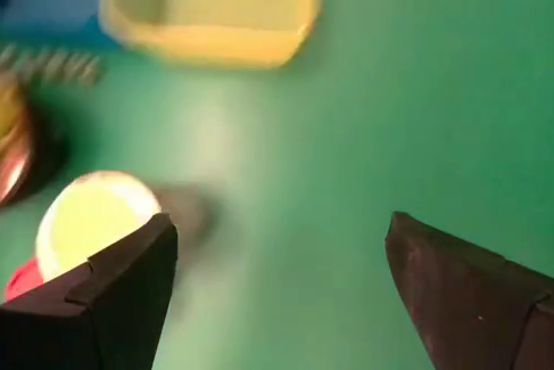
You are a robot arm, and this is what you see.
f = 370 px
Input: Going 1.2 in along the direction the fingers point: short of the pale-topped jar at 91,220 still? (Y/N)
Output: Y
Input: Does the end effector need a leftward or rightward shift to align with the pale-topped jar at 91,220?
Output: left
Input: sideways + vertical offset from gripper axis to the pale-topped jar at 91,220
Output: left 3.6 in and down 1.4 in
